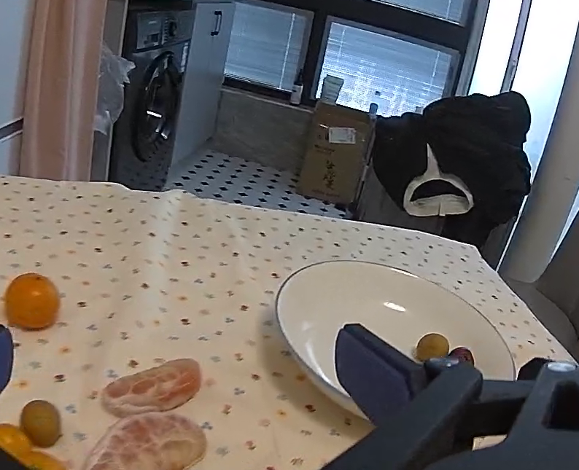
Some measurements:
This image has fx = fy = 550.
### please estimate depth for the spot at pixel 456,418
About 3 inches from the camera.

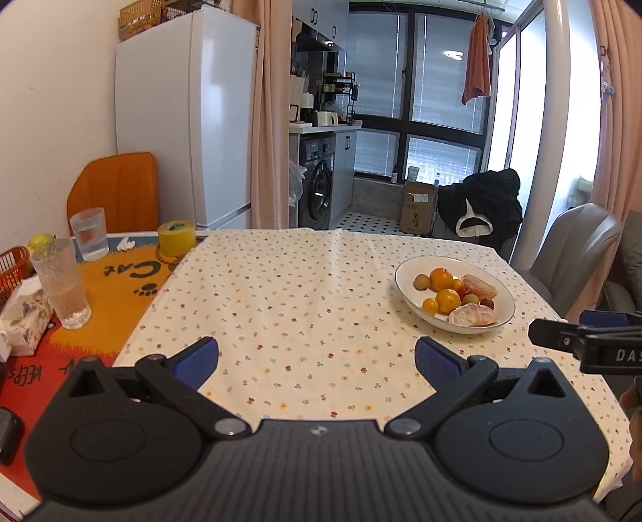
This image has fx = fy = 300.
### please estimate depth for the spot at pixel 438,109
About 94 inches from the camera.

